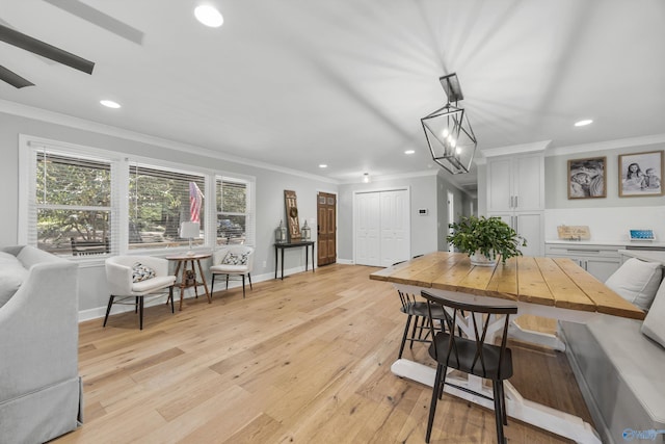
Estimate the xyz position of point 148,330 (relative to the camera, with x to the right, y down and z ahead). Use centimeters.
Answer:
(-202, 118, 288)

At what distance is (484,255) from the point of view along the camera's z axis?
213 cm

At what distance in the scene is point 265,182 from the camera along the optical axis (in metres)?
5.41

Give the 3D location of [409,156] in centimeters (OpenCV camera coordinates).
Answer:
(144, -122, 491)

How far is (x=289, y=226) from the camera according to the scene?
5.89 metres

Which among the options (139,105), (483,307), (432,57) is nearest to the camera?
(483,307)

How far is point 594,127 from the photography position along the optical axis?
341cm

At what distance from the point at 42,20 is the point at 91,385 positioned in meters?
2.43

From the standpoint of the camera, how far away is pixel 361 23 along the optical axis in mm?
1623

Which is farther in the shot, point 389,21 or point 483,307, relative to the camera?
point 389,21

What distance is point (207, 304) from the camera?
378 cm

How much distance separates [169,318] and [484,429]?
334cm

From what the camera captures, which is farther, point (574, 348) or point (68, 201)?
point (68, 201)

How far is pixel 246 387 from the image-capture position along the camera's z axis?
6.23 ft

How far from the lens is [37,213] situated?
291cm

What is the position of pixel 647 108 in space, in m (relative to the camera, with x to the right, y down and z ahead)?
(3.40, -1.22, 2.84)

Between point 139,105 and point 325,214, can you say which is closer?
point 139,105

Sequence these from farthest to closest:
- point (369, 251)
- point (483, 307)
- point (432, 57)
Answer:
point (369, 251)
point (432, 57)
point (483, 307)

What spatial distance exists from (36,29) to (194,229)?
255 centimetres

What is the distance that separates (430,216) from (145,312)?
565 centimetres

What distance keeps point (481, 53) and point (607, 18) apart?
0.66m

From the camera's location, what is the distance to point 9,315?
1.35 m

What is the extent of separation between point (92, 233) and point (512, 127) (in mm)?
5518
